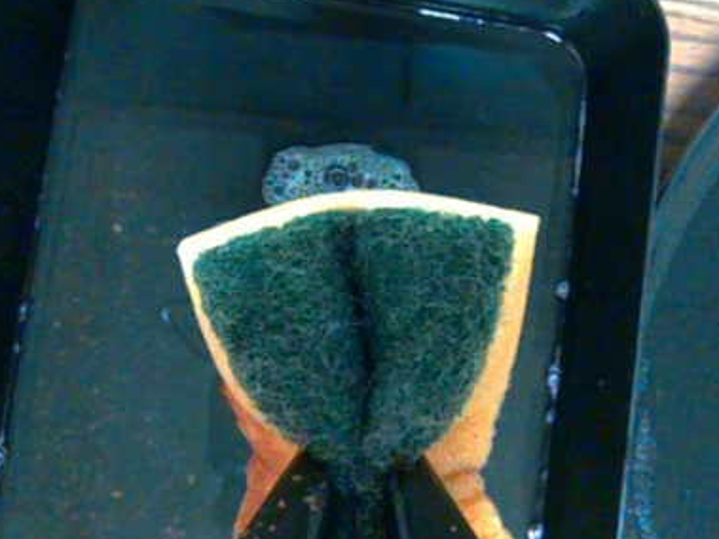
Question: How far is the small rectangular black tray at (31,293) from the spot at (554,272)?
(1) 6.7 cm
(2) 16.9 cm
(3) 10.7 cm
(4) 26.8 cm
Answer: (2) 16.9 cm

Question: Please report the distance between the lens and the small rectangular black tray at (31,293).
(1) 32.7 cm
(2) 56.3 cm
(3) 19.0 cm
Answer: (3) 19.0 cm

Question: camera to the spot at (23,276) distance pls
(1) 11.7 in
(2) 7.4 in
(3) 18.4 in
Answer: (2) 7.4 in

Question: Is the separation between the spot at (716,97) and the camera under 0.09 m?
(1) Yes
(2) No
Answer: (2) No

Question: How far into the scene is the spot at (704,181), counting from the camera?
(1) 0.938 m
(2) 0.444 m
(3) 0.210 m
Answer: (3) 0.210 m

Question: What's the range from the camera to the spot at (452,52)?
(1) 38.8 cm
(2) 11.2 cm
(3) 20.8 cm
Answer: (3) 20.8 cm

